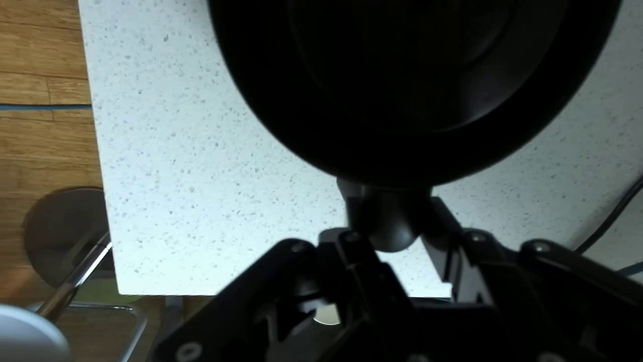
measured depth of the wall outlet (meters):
no wall outlet in view
camera range to the dark handle (meters):
0.149
